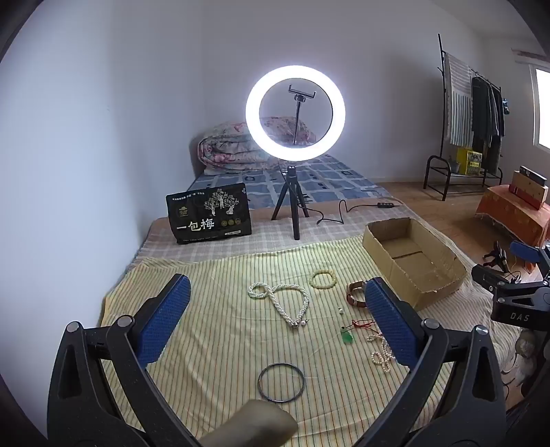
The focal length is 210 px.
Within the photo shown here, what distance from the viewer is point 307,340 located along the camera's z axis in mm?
309

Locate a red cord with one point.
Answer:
[361,324]

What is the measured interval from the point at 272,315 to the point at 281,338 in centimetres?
5.3

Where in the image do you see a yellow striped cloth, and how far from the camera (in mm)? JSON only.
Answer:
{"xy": [213, 344], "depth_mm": 304}

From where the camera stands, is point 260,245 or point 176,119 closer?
point 260,245

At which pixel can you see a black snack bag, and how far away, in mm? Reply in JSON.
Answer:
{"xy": [210, 213], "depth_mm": 582}

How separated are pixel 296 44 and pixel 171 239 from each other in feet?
5.698

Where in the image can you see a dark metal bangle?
(281, 382)

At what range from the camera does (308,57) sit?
4.545ft

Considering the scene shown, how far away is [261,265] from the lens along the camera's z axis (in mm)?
492

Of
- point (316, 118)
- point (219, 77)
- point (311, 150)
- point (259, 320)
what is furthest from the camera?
point (316, 118)

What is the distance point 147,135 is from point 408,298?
0.914 m

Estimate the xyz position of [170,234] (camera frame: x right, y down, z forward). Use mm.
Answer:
(-341, 57, 627)

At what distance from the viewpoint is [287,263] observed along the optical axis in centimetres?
49.3

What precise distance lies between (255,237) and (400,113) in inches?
78.23

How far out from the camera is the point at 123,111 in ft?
1.503

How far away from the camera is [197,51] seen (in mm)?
1189

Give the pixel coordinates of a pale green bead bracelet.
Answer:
(323,279)

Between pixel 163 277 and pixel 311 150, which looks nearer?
pixel 163 277

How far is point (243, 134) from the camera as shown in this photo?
3.911 ft

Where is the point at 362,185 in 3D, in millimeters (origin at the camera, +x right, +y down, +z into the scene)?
(448, -163, 1025)

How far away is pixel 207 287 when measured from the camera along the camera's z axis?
1.399 ft

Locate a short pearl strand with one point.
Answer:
(380, 356)
